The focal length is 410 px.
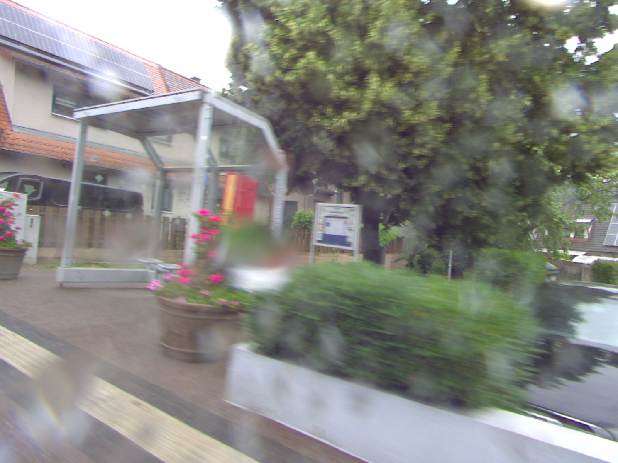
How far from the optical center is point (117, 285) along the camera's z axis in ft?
23.6

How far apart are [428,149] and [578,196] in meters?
23.5

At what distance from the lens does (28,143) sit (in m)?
13.1

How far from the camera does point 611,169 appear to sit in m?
8.74

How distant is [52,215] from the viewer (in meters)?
9.95

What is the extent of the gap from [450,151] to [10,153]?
12253 millimetres

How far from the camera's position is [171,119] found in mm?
5862

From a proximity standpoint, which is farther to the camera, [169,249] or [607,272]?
[607,272]

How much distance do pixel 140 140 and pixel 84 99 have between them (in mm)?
9371

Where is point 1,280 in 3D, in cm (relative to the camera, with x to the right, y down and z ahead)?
(-451, 70, 639)

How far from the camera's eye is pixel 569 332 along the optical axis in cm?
393

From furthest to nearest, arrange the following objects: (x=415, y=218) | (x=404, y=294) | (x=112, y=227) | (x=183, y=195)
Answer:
(x=183, y=195) → (x=404, y=294) → (x=112, y=227) → (x=415, y=218)

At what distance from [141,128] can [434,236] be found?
5856 millimetres

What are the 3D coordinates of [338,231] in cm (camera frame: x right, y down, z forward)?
(56, 1, 766)

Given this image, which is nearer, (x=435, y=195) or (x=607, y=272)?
(x=435, y=195)

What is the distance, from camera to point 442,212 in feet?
26.9

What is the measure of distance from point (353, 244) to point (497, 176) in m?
3.65

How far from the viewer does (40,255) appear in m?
9.74

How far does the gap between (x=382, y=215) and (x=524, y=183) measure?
4.20 m

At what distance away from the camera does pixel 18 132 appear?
12965 mm

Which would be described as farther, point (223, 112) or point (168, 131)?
point (168, 131)

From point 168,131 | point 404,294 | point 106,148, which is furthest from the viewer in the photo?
point 106,148

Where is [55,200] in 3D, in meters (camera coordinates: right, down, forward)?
(-6.67, -0.79, 11.43)
